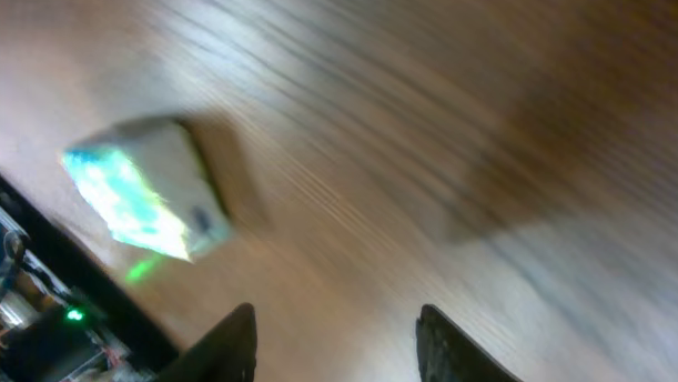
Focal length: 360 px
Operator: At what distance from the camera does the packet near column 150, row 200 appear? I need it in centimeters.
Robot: 14.2
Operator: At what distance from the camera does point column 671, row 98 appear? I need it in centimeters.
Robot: 6.3
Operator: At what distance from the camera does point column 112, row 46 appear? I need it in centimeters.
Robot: 14.5
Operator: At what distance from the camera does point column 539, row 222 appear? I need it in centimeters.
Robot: 8.7
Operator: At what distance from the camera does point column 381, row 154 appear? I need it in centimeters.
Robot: 10.2
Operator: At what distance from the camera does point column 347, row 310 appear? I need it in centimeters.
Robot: 15.0
